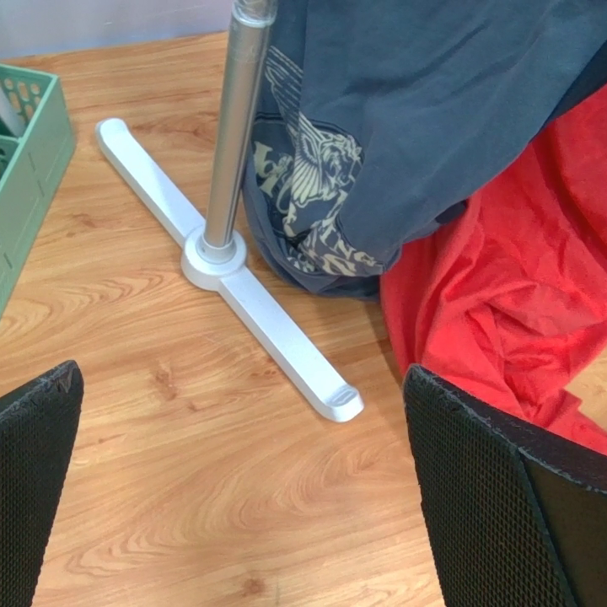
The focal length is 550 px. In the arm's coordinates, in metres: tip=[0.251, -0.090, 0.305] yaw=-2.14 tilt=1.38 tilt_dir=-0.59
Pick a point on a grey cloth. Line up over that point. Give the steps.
Grey cloth: pixel (415, 85)
Spot straight below the gripper: (207, 524)
Offset right in the picture ~ 0.097 m
Offset up in the picture ~ 0.195 m
Picture right, in the arm's axes = (cos(yaw), sin(yaw)) = (cos(-2.14), sin(-2.14)) = (-0.539, -0.842)
Picture up, in the arm's axes = (-sin(yaw), cos(yaw)) = (0.842, -0.539)
Move = offset right * picture right + offset up * picture up = 0.097 * (-0.539, -0.842) + 0.195 * (0.842, -0.539) = (0.112, -0.187) m
Target = tip + move = (0.251, -0.090) + (0.112, -0.187) = (0.363, -0.277) m
Length of the move = sqrt(0.112**2 + (-0.187)**2) = 0.218 m
Already lined up (within 0.02 m)? 0.218 >= 0.02, so no
